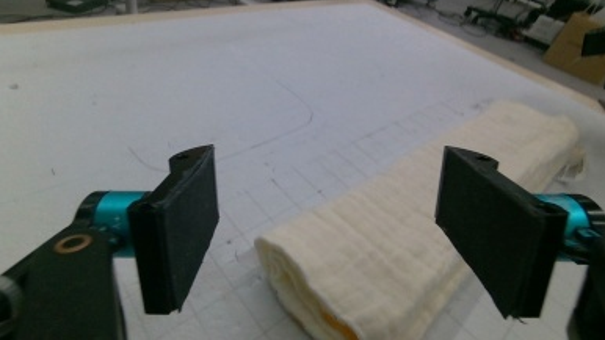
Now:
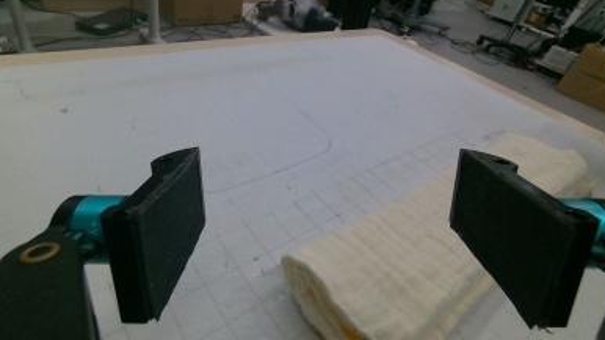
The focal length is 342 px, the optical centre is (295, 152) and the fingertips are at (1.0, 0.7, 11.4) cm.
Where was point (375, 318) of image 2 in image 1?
[357, 303]
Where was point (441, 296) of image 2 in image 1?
[429, 276]
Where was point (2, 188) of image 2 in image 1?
out of view
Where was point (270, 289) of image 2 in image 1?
[244, 274]
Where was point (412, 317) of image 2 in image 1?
[399, 300]
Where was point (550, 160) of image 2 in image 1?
[542, 127]
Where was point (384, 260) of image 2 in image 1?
[368, 239]
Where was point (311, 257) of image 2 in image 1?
[286, 239]
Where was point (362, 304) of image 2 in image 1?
[343, 289]
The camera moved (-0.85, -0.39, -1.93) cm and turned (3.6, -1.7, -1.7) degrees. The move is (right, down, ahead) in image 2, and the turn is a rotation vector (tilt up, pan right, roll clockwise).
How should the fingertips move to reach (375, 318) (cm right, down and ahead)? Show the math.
Same point in image 1: (357, 303)
Lens distortion: small
Without the rotation = (357, 303) rotated by (-3.6, 1.7, 1.7) degrees = (365, 332)
Parallax in y = 332 - 318 = 14 px
Pixels from centre = 332 - 152 = 180 px
Depth = (focal length · move down - pixels from centre · move ahead) / parallax = (342 · (-0.39) - 180 · (-1.93)) / 14 = (-133.38 - (-347.4)) / 14 = 214.02 / 14 = 15.3 cm
Right of the camera = (x - centre x) · depth / focal length = (375 - 295) · 15.3 / 342 = 3.6 cm
Down from the camera = (y - centre y) · depth / focal length = (318 - 152) · 15.3 / 342 = 7.4 cm
From the fingertips = (right, down, depth) - fingertips = (3.6, 7.4, 15.3) - (1.0, 0.7, 11.4) = (2.6, 6.7, 3.9) cm
Between the fingers? no
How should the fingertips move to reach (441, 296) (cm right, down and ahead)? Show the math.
Same point in image 1: (429, 276)
Lens distortion: small, but there's too little parallax to triangulate reliably
Estimated depth ≈ 16.9 cm
Right of the camera = (x - centre x) · depth / focal length = (441 - 295) · 16.9 / 342 = 7.2 cm
Down from the camera = (y - centre y) · depth / focal length = (296 - 152) · 16.9 / 342 = 7.1 cm
From the fingertips = (right, down, depth) - fingertips = (7.2, 7.1, 16.9) - (1.0, 0.7, 11.4) = (6.2, 6.4, 5.5) cm
Between the fingers? no
